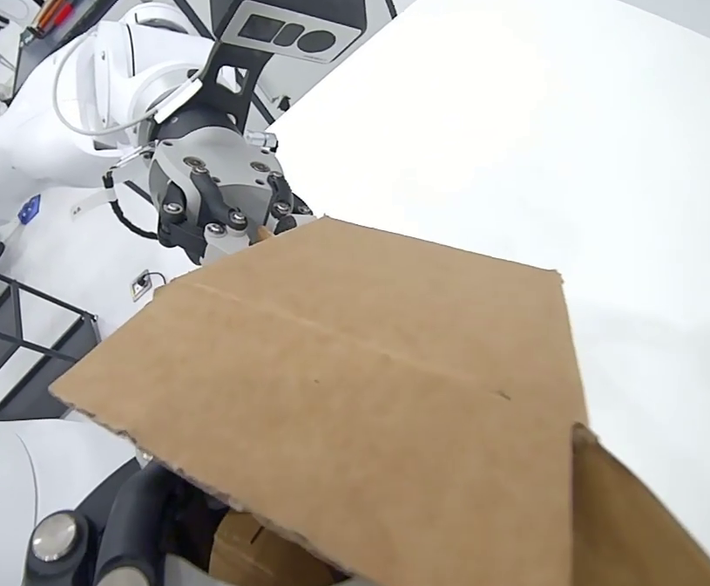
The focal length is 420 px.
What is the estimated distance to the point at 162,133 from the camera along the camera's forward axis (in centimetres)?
24.1

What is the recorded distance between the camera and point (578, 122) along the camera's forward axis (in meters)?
0.49

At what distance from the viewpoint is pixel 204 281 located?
0.10 m

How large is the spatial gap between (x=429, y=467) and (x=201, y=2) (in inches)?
42.38

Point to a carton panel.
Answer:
[358,396]

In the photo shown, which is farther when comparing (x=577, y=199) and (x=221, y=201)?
(x=577, y=199)

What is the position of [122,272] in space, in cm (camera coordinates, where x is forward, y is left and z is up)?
(192.1, 114.6, 10.1)

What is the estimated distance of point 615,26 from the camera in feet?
1.72

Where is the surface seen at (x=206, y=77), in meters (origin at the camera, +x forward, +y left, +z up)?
(0.233, 0.085, 0.123)

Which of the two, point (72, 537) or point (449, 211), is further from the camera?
point (449, 211)

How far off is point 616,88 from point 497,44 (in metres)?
0.18

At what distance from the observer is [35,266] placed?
2.27 metres

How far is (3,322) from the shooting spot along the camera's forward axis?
4.247 ft

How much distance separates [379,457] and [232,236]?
0.512ft

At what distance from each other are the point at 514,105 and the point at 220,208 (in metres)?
0.47

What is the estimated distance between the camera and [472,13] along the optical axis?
64.8 centimetres

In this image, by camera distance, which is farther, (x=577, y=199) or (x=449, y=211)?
(x=449, y=211)

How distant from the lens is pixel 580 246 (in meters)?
0.43
